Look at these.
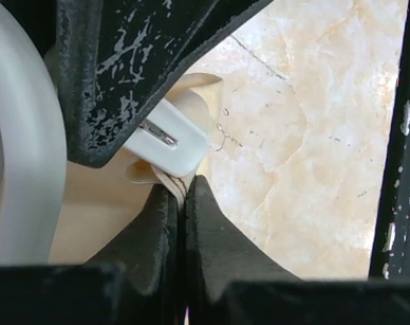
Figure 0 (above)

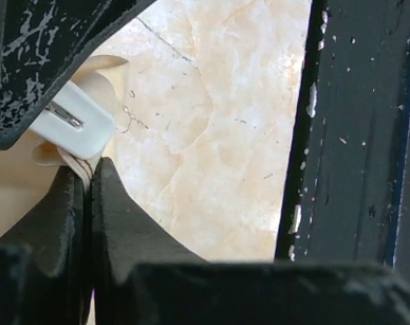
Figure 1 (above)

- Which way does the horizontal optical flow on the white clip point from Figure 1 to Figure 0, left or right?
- right
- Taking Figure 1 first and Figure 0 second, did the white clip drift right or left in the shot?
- right
